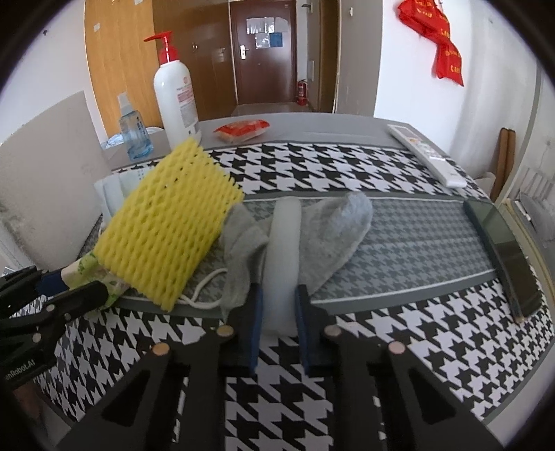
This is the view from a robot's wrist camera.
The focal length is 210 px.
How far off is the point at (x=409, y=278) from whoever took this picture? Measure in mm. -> Seen from the camera, the point at (x=409, y=278) lies at a depth of 137mm.
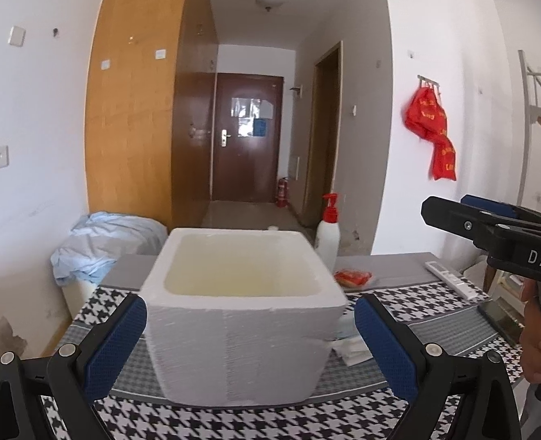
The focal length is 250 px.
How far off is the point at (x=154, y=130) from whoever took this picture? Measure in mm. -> Seen from the camera, the point at (x=154, y=130) lies at a depth of 1246mm.
